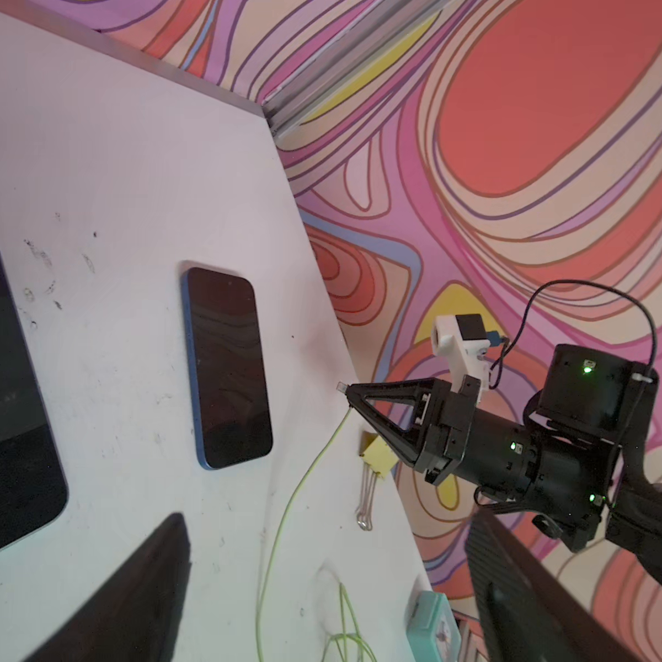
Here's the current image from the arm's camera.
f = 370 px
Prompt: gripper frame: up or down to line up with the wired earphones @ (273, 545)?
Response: Down

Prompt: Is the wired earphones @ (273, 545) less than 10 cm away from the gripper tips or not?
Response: Nope

